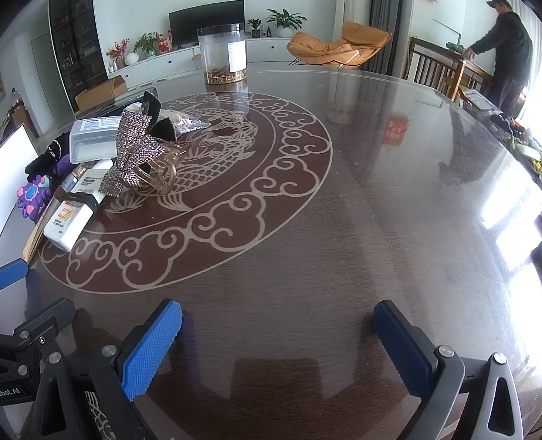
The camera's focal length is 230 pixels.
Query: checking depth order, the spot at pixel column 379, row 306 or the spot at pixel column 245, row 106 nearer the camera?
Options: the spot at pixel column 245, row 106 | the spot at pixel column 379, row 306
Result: the spot at pixel column 379, row 306
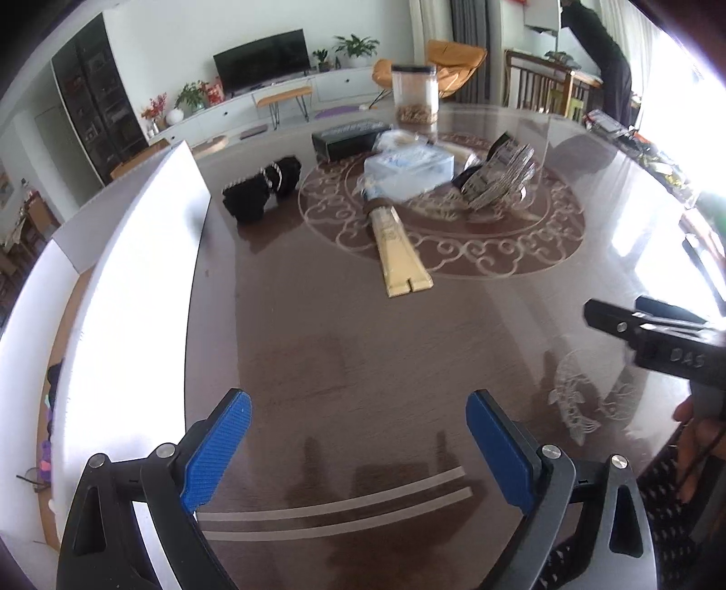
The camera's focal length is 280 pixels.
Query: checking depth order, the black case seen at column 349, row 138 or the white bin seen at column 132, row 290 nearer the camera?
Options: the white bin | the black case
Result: the white bin
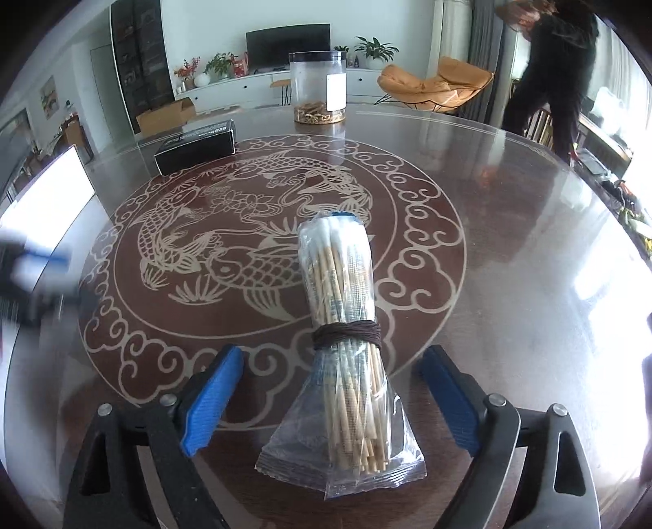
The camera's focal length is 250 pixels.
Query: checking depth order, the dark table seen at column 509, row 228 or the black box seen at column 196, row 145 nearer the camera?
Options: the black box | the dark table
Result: the dark table
